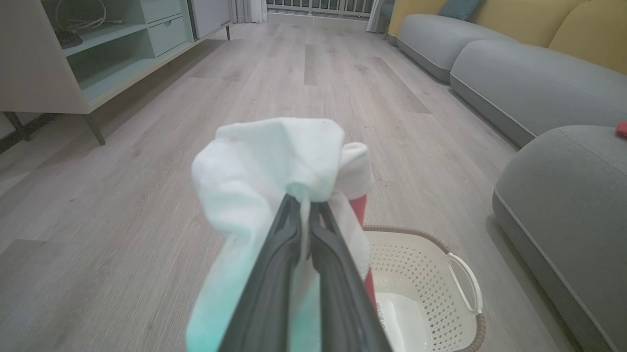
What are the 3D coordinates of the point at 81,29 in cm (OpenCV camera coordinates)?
(-94.0, -57.1, 92.4)

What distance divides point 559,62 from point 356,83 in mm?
1084

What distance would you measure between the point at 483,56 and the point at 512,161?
1.094m

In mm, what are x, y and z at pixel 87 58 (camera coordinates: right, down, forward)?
(-1146, -563, 1169)

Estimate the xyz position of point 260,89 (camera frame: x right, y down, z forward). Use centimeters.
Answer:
(-31.8, -50.1, 151.2)

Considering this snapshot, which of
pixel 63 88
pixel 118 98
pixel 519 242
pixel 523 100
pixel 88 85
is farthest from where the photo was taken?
pixel 118 98

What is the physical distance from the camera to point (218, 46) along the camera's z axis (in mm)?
2301

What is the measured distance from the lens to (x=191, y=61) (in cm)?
187.0

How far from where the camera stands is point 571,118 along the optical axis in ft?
2.797

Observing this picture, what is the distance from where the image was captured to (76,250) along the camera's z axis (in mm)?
594

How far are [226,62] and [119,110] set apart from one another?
0.957 m

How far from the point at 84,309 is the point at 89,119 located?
27.50 inches

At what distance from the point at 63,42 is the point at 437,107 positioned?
177.5 centimetres

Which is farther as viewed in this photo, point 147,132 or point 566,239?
point 147,132

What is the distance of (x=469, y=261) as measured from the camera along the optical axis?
25.08 inches

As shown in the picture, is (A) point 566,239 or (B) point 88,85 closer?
(A) point 566,239

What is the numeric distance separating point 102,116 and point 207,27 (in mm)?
1096

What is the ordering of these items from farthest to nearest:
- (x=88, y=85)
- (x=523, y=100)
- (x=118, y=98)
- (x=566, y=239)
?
1. (x=118, y=98)
2. (x=523, y=100)
3. (x=88, y=85)
4. (x=566, y=239)

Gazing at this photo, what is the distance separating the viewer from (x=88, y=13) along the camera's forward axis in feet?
3.301

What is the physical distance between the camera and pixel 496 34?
1714mm

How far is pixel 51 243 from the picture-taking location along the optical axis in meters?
0.602

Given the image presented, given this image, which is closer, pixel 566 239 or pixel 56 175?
pixel 566 239

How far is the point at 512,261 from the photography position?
641mm
